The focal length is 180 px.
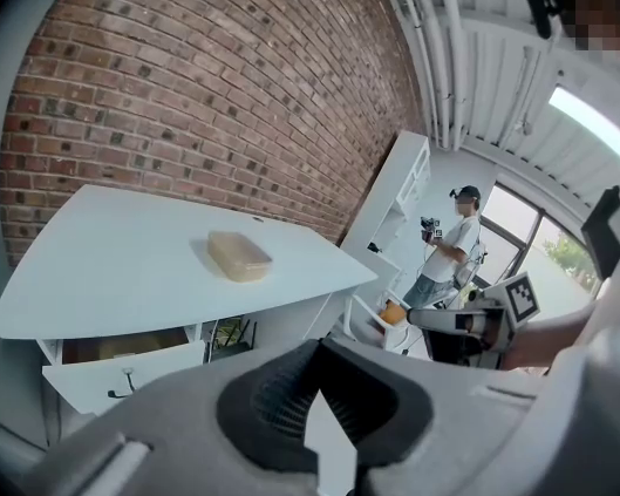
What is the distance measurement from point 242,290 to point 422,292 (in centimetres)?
172.6

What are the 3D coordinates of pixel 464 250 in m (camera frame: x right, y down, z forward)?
(1.208, 0.006, 1.112)

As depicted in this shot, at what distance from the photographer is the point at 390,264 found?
56.28 inches

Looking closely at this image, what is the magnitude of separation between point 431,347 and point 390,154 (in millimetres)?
1704

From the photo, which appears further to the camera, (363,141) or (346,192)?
(346,192)

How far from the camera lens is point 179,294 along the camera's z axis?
0.836 feet

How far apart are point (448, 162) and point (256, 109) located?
8.735ft

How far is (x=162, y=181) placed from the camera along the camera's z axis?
0.551 metres

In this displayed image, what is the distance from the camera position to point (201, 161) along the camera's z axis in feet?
2.031

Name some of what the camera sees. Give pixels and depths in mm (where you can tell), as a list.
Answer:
- counter (99, 282)
- tan rectangular container (238, 256): 374 mm
- drawer (121, 361)

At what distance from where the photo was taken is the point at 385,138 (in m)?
1.386

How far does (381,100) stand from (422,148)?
54.5 centimetres

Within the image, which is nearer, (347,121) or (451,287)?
(347,121)

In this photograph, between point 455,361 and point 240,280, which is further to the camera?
point 240,280

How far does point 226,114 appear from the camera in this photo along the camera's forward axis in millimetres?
581

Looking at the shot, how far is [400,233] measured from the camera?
2.319m

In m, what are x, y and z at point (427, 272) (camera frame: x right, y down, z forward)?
(1.115, 0.228, 1.482)

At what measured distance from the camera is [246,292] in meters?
0.345
